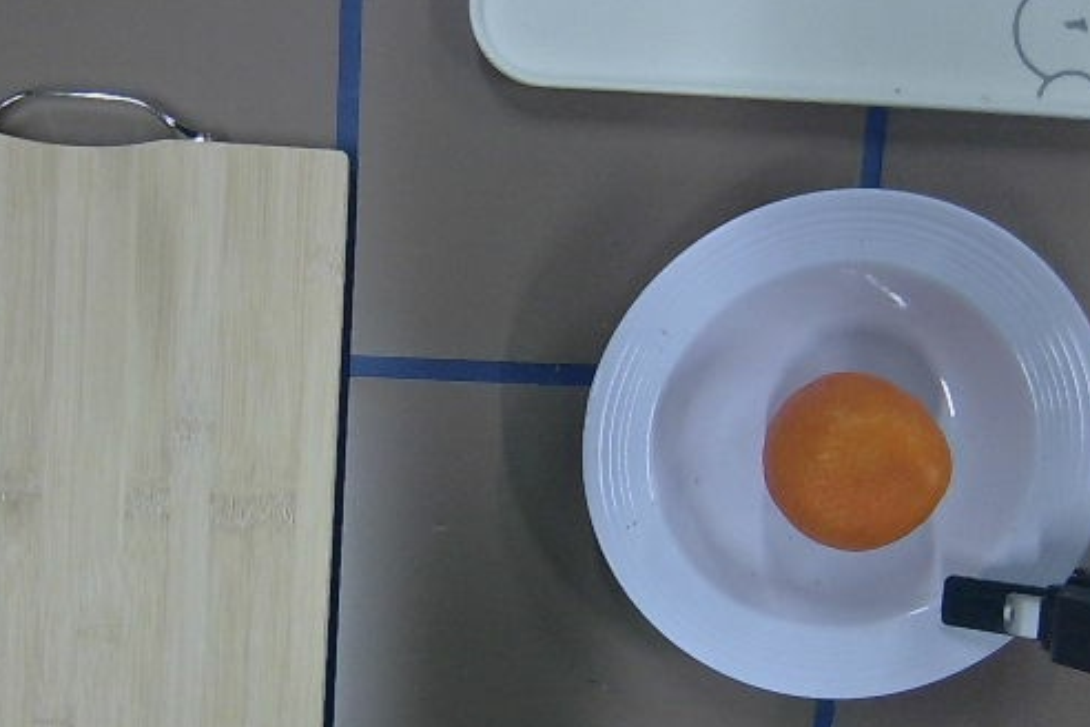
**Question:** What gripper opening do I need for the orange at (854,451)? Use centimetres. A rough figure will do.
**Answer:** 7 centimetres

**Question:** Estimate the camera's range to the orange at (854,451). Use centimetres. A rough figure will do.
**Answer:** 42 centimetres

